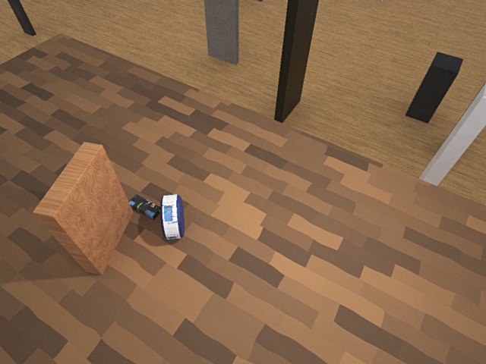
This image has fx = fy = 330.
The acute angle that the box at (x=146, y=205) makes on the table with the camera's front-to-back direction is 61 degrees.
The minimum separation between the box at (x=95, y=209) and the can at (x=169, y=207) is 7.2 centimeters.
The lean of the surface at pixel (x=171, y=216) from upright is 58 degrees.
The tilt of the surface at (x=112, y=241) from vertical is 0 degrees.
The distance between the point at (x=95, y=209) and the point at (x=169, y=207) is 12.4 centimeters.
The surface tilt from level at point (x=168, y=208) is 9 degrees.
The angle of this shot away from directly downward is 38 degrees.
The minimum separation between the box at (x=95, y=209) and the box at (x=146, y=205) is 0.6 centimeters.
